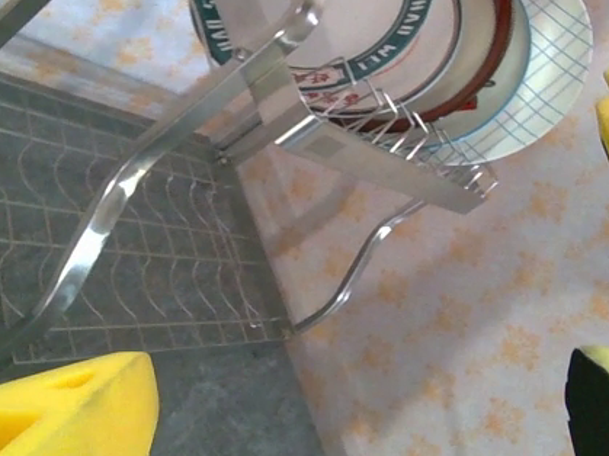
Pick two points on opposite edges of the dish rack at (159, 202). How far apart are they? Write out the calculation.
Actual size ~ 44.8 cm
Edge pixels: (7, 3), (254, 342)
Size in the image = sqrt((254 - 7)**2 + (342 - 3)**2) = 419 px
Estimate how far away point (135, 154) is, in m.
0.362
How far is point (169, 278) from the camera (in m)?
0.634
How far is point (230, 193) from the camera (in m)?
0.825
